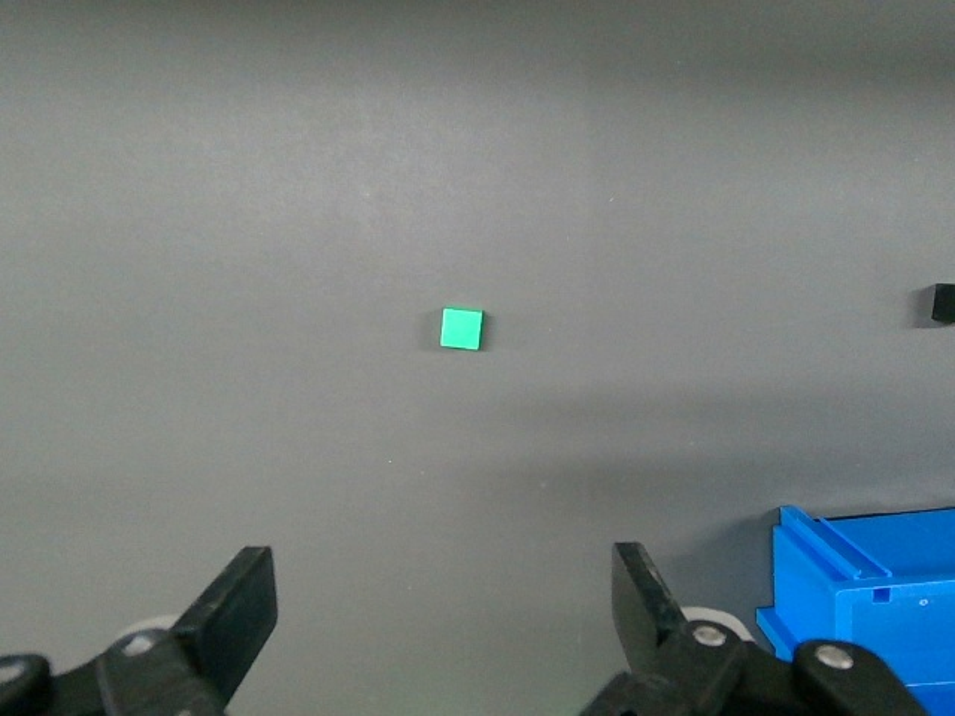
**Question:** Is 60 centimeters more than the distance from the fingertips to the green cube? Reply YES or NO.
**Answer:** YES

